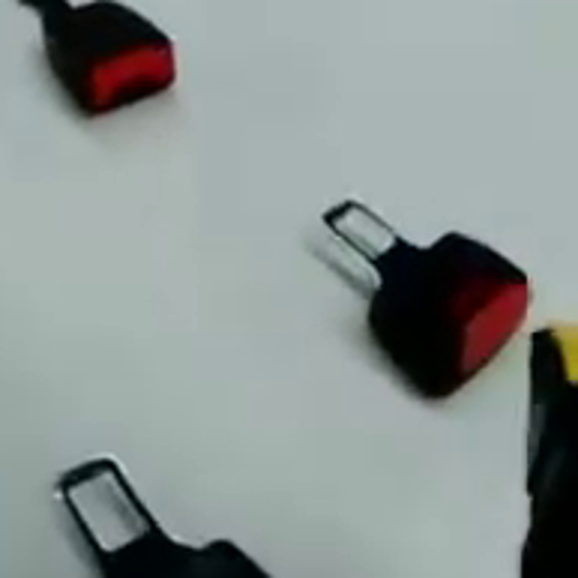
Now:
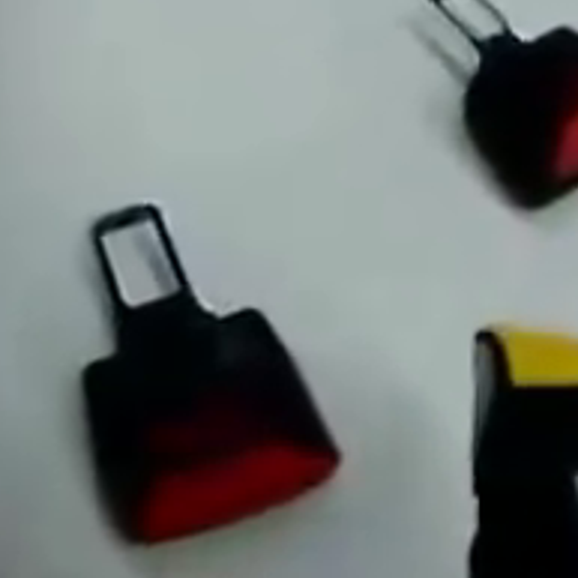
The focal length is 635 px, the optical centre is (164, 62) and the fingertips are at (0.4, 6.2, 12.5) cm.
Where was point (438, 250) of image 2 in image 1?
[363, 450]
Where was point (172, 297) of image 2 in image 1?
[144, 537]
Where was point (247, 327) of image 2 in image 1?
[222, 554]
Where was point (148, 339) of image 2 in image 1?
[130, 575]
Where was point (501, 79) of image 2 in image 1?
[401, 289]
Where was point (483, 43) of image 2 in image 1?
[380, 258]
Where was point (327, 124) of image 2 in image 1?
[246, 353]
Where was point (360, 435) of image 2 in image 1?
out of view
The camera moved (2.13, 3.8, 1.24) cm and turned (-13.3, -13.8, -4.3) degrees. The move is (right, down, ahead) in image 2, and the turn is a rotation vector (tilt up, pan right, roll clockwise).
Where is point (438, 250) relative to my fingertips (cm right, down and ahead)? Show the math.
In image 1: (363, 450)
Lens distortion: too large to triangulate
Estimated depth ≈ 16.7 cm
Right of the camera ≈ 8.0 cm
Down from the camera ≈ 5.5 cm
From the fingertips = (right, down, depth) - fingertips = (8.0, 5.5, 16.7) - (0.4, 6.2, 12.5) = (7.6, -0.7, 4.2) cm
Would the fingertips close on that exact spot? no
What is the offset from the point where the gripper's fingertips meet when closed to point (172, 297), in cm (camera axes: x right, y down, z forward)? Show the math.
In image 1: (144, 537)
Lens distortion: too large to triangulate
Estimated depth ≈ 15.2 cm
Right of the camera ≈ 0.2 cm
Down from the camera ≈ 5.9 cm
From the fingertips = (right, down, depth) - fingertips = (0.2, 5.9, 15.2) - (0.4, 6.2, 12.5) = (-0.2, -0.3, 2.7) cm
Would the fingertips close on that exact spot? no
